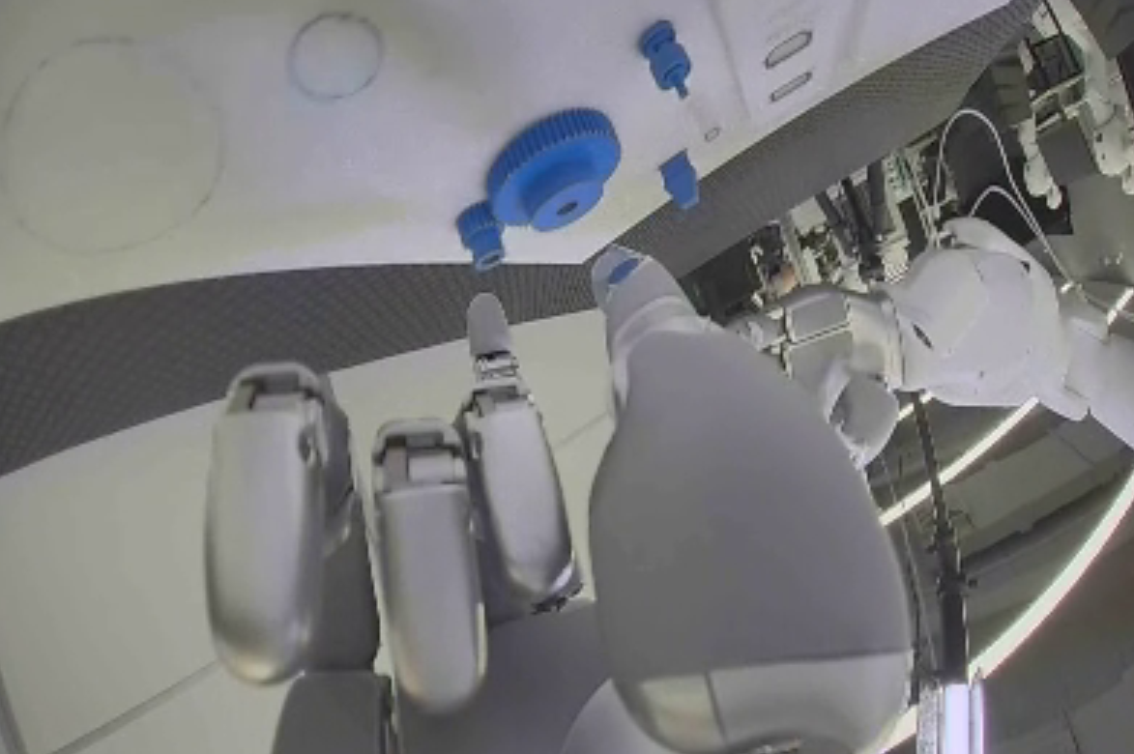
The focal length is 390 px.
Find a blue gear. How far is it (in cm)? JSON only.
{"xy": [549, 175], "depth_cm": 14.6}
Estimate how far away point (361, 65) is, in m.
0.075
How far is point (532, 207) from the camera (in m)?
0.152
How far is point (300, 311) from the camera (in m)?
0.165
